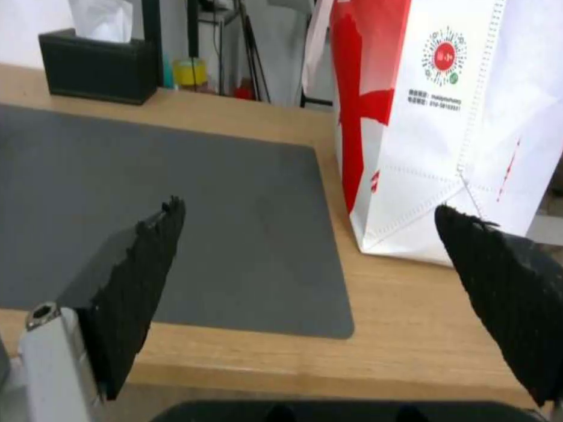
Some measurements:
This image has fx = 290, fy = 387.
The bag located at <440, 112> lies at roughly 13.0in from the camera.
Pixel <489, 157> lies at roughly 13.2in from the camera.
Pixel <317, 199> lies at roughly 19.3in from the camera.
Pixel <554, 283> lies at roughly 3.0in from the camera.
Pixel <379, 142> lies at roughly 13.9in from the camera.
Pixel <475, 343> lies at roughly 12.9in from the camera.
